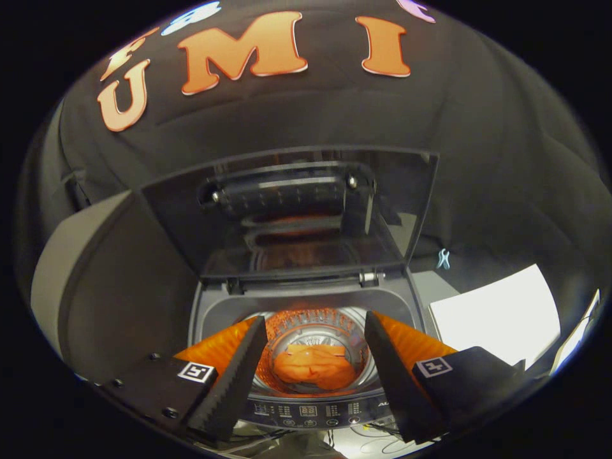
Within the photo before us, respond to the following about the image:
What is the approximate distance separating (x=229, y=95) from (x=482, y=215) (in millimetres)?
1242

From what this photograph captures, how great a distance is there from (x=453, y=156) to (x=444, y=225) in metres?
0.427

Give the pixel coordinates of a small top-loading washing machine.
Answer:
[308,306]

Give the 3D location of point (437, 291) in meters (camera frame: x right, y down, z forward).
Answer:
(0.806, 0.439, 1.022)

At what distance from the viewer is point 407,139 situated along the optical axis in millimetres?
581

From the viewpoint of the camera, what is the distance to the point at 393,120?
0.528 metres

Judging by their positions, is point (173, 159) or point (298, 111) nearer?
point (298, 111)

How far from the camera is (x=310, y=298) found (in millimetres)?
325

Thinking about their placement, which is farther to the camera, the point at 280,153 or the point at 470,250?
the point at 470,250

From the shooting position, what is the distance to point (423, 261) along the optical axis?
111.5 centimetres

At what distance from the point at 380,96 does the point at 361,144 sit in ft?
0.676

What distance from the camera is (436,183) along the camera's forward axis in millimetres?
715

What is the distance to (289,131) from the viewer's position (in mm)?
554

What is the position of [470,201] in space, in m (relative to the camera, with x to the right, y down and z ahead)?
(0.781, -0.161, 0.731)

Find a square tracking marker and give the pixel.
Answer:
(197, 371)

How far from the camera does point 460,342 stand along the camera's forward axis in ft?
1.121

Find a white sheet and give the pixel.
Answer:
(493,315)

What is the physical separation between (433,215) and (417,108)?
0.580m

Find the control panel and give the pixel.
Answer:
[308,411]

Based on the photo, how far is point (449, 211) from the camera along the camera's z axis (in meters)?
0.802

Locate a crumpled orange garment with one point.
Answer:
[313,366]
